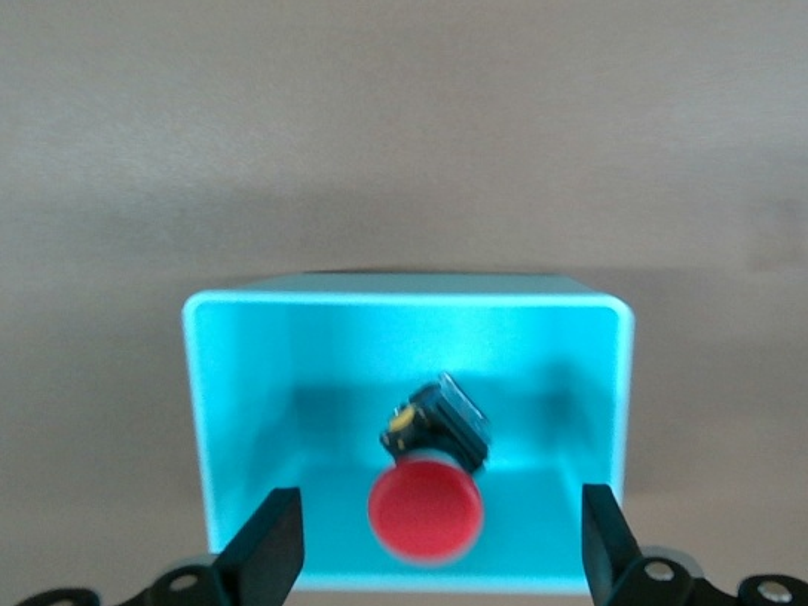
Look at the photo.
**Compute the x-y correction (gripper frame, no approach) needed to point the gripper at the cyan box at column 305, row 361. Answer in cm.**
left by 6.9 centimetres / up by 2.1 centimetres

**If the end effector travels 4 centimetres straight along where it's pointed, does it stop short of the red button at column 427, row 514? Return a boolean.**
false

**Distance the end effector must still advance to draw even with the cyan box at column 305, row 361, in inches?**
3.9 inches

